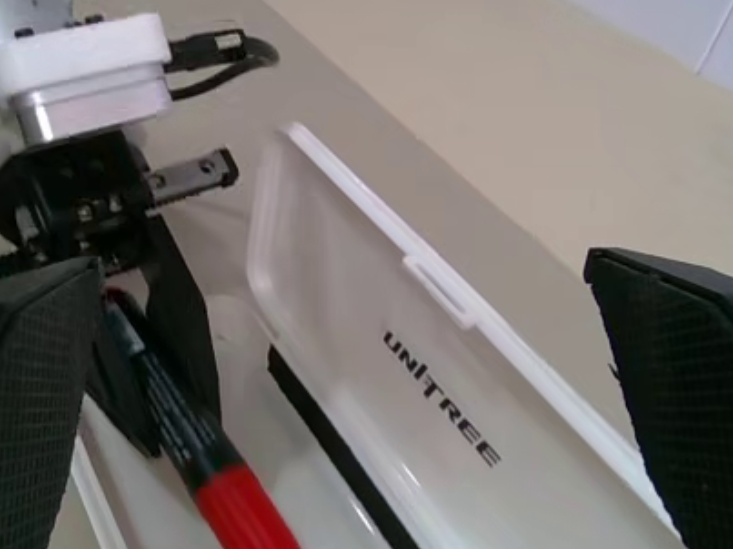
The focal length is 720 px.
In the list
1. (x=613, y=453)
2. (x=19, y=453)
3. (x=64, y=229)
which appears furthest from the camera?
(x=64, y=229)

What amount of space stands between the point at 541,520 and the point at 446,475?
0.04 meters

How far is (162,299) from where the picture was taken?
8.97 inches

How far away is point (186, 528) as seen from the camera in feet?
0.78

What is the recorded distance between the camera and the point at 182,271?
9.22 inches

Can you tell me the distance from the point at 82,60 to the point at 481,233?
0.28 m

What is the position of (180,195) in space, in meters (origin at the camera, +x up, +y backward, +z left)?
(0.027, -0.236, 0.063)

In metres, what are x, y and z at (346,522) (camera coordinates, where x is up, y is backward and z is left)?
(-0.085, -0.250, 0.008)

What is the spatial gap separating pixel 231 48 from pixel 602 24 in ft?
2.15

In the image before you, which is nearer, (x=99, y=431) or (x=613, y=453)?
(x=613, y=453)

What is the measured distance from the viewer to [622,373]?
9.9cm

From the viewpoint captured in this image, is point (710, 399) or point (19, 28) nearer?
point (710, 399)

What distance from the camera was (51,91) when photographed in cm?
17.8

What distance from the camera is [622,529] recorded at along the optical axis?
0.18 meters

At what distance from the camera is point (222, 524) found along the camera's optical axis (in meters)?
0.19

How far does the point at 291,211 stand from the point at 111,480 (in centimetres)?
11.8

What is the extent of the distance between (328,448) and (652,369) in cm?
19.2

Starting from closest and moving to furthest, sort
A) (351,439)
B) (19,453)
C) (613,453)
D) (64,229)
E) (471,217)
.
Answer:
1. (19,453)
2. (613,453)
3. (64,229)
4. (351,439)
5. (471,217)

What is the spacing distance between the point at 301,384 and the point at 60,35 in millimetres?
164

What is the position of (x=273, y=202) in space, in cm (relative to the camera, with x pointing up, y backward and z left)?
(2.9, -28.2, 3.7)

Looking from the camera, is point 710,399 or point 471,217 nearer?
point 710,399

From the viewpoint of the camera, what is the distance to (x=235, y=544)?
0.18 m

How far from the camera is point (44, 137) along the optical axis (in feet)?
0.59
